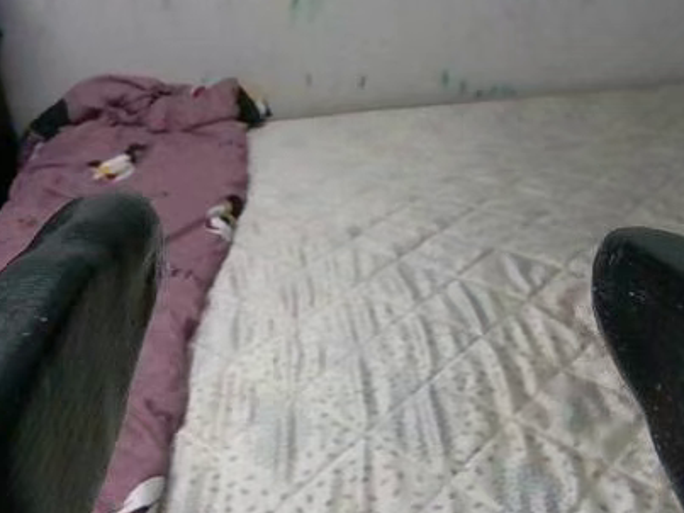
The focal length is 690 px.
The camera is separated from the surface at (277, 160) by 49.7 inches.
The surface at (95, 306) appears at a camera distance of 3.0 inches.
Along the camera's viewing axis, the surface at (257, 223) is 41.1 inches out.
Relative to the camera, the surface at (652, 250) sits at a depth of 3.5 inches.
